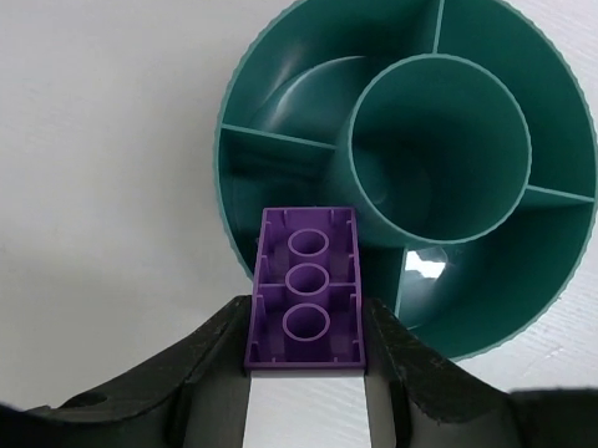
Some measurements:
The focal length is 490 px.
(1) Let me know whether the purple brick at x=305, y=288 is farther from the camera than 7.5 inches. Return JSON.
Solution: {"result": false}
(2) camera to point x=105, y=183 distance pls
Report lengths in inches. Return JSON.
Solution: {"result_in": 10.3}
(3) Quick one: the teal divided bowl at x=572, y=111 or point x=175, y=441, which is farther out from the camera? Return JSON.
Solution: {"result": "teal divided bowl at x=572, y=111"}
